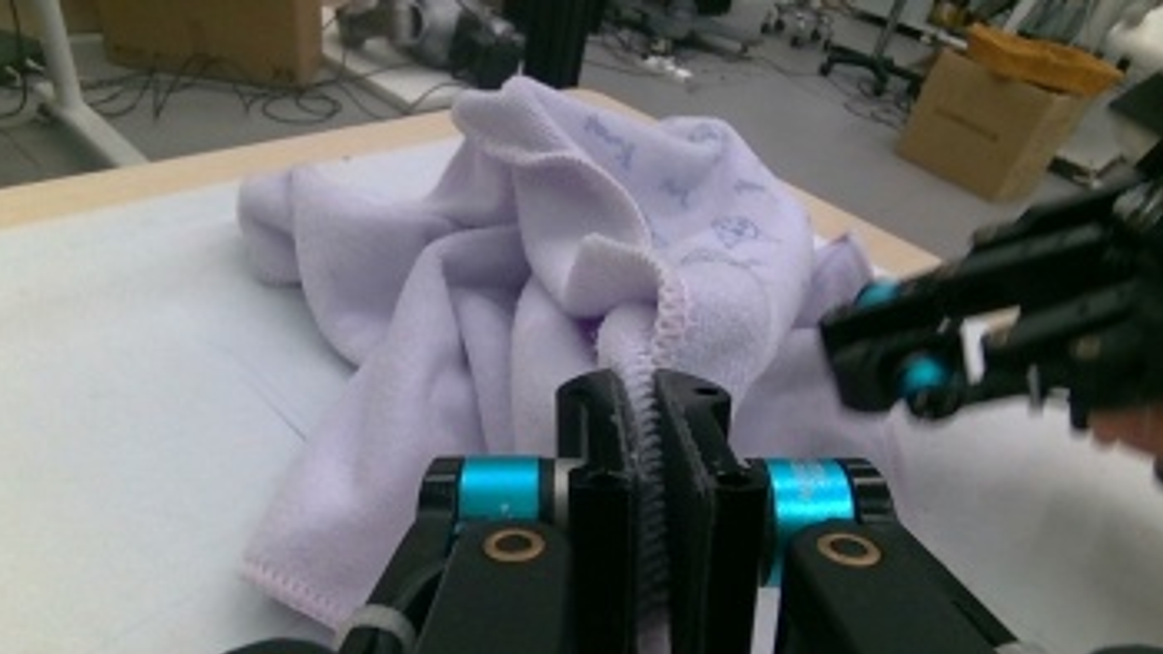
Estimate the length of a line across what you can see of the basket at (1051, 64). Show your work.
True span ~ 46.8 cm
Edges: (967, 45), (1116, 82)
Span in the image = sqrt((1116 - 967)**2 + (82 - 45)**2) = 154 px
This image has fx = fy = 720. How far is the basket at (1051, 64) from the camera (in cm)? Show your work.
Distance = focal length * true span / span in the image = 720 * 46.8 / 154 = 218.8 cm
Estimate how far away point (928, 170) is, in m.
2.527
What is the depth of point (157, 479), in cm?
21.3
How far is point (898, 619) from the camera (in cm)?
6.1
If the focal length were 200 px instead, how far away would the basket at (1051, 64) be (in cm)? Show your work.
Distance = focal length * true span / span in the image = 200 * 46.8 / 154 = 60.8 cm
